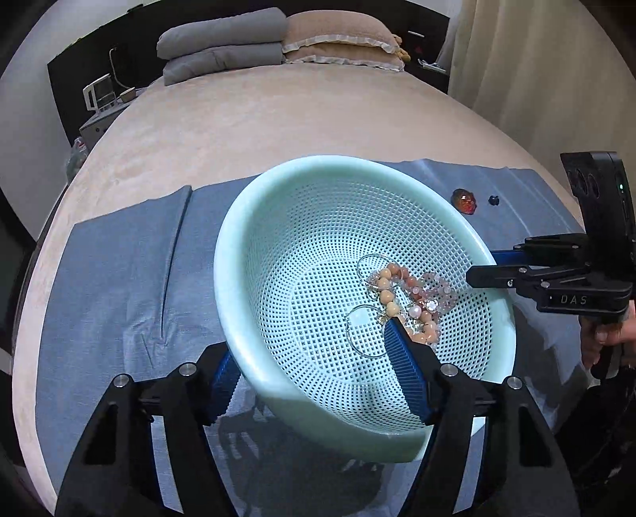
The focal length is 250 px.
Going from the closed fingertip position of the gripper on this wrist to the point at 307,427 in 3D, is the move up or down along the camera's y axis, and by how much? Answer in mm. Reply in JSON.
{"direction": "down", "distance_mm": 30}

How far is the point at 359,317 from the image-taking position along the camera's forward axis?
19.5 cm

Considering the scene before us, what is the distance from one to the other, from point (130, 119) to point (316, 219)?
81.1 centimetres

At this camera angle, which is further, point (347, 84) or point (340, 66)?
point (340, 66)

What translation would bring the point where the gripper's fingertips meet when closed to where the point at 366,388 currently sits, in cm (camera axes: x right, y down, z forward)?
(3.7, 6.1, 2.9)

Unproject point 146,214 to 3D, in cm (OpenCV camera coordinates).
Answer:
(-23.6, -6.2, 27.6)

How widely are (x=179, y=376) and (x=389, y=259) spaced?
20.7 cm

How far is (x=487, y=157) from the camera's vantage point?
1.530 feet

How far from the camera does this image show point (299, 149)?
1.232ft

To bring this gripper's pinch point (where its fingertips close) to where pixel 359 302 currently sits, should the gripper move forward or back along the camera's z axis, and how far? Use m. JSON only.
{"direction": "forward", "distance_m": 0.074}

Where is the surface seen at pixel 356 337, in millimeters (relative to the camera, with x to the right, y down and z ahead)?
(31, 62, 185)

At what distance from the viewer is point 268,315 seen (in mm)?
168

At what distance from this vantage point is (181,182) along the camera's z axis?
1.049 ft

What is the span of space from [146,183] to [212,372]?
1.262 ft

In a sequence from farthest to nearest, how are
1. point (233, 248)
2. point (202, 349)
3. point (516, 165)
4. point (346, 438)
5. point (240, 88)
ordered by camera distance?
point (240, 88) → point (516, 165) → point (202, 349) → point (233, 248) → point (346, 438)

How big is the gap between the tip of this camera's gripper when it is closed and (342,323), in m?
0.064

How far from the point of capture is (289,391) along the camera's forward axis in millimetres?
82

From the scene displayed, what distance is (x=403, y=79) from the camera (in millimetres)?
886

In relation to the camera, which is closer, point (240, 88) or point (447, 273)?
point (447, 273)

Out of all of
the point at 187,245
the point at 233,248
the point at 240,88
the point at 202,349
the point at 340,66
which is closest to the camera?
the point at 233,248

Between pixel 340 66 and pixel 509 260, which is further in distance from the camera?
pixel 340 66

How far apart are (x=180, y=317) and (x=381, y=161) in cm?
35.6

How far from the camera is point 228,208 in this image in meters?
0.286

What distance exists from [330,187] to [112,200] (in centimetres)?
37.6

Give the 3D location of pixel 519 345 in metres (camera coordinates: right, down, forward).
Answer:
(0.235, 0.101, 0.197)

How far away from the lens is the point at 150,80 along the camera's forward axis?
3.094 ft

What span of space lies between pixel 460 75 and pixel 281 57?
1.207m
